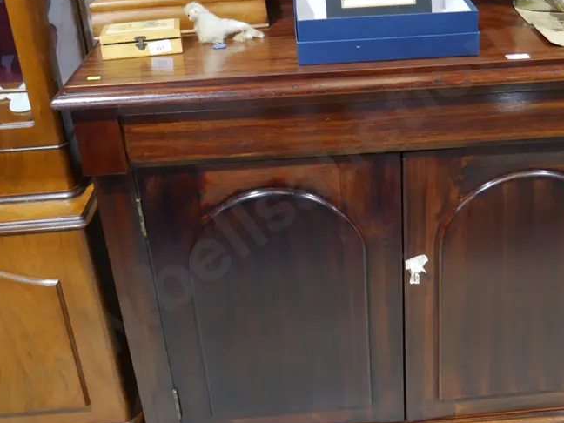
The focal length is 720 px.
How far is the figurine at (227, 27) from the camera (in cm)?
131.5
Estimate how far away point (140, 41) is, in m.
1.284
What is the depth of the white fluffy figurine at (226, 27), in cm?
131.5
